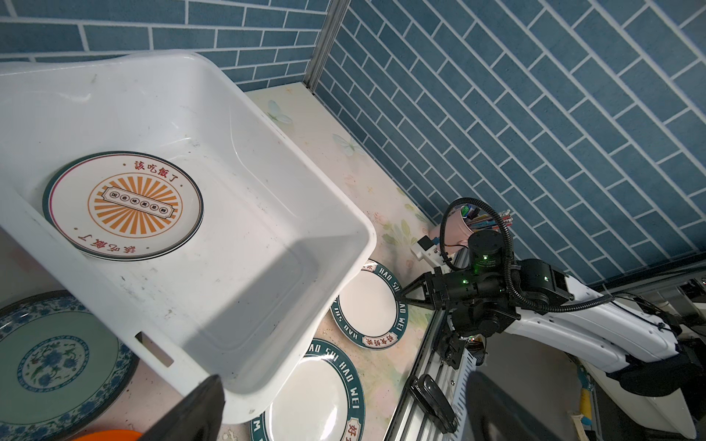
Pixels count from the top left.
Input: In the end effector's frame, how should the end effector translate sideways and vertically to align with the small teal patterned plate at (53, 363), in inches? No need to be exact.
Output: left by 13 in, then down by 6 in
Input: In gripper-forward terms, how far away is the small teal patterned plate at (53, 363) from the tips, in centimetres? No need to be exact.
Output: 13 cm
